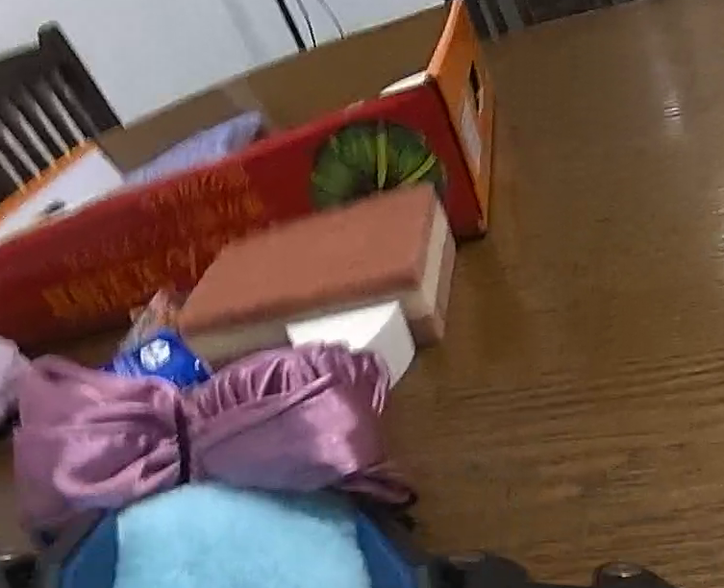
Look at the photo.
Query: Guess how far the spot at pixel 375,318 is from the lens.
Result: 23.2cm
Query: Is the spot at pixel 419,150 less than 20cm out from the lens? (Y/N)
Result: N
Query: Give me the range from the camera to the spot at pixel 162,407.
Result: 18.4cm
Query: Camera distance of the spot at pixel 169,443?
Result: 17.9cm
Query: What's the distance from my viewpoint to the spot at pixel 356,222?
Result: 27.6cm
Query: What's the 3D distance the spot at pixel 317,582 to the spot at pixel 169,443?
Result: 6.6cm
